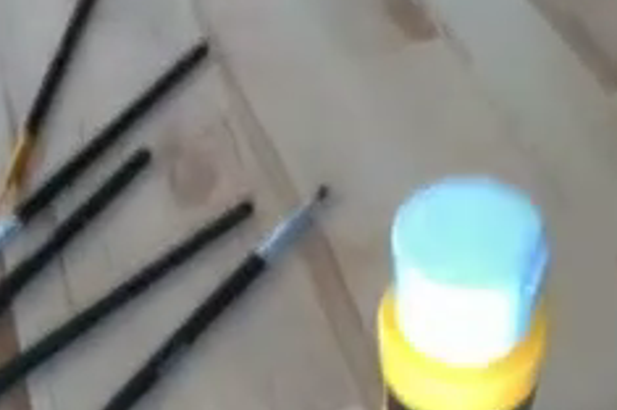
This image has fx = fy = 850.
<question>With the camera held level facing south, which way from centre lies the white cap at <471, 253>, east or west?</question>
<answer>West.</answer>
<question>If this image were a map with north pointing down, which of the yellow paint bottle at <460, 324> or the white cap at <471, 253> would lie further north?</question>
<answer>The yellow paint bottle.</answer>
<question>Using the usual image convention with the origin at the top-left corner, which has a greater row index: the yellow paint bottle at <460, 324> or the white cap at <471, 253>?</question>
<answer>The yellow paint bottle.</answer>
